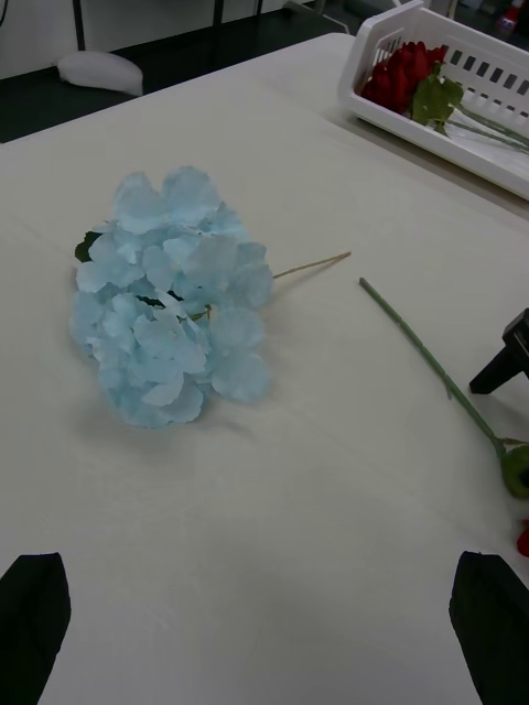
The blue flower and the rose stem differ in depth, and the closer of them is the blue flower.
Straight-line distance, the rose stem at (423, 353) to the blue flower at (170, 299): 0.247 m.
The physical width of the blue flower comes out to 0.142 m.
